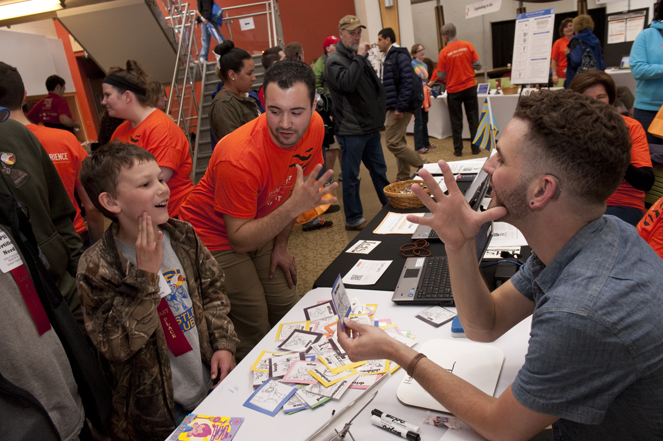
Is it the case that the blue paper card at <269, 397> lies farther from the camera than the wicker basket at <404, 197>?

no

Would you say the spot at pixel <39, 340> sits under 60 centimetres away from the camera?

no

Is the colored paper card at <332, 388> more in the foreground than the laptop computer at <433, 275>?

yes

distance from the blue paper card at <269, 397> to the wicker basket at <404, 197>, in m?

approximately 1.249 metres

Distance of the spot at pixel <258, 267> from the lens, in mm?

approximately 2130 millimetres

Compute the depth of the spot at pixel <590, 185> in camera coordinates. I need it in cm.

approximately 107.2 centimetres

